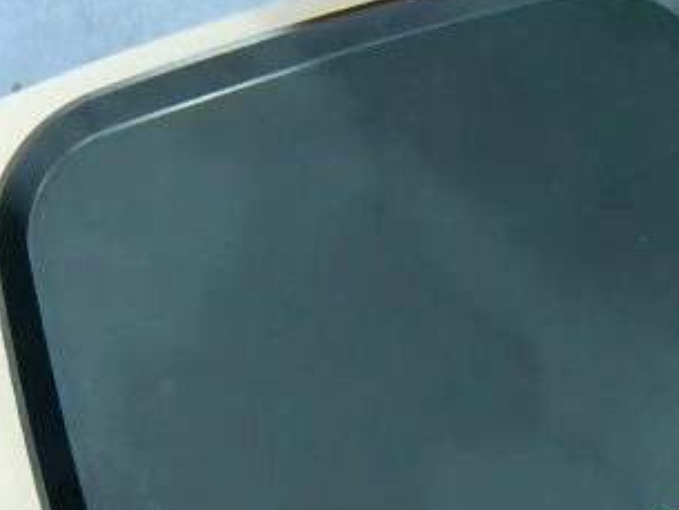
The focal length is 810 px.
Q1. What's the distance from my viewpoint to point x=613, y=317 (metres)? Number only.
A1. 0.31

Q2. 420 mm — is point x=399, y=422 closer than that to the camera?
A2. Yes.

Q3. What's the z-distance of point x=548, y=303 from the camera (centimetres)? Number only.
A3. 31

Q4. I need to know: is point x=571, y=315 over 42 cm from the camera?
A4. No.

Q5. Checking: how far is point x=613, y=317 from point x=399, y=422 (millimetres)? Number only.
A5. 94

